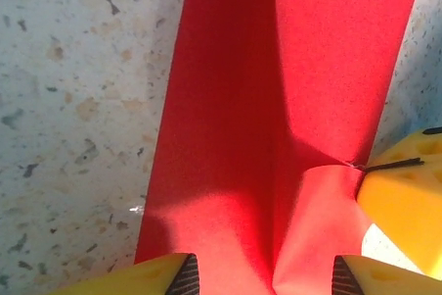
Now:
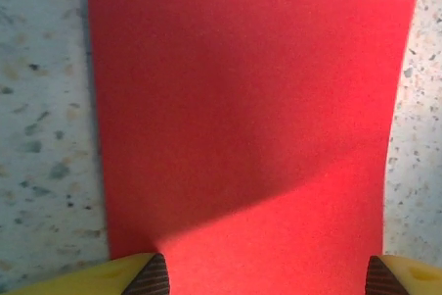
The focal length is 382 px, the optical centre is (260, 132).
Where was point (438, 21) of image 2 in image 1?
out of view
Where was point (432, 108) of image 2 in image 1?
out of view
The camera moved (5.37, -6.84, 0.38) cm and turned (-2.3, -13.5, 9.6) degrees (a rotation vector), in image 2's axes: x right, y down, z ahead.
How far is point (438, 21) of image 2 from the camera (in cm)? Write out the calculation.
Same point in image 1: out of view, so can't triangulate
Depth by eye ≈ 13.6 cm
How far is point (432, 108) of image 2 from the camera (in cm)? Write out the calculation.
Same point in image 1: out of view, so can't triangulate
Depth by eye ≈ 14.6 cm
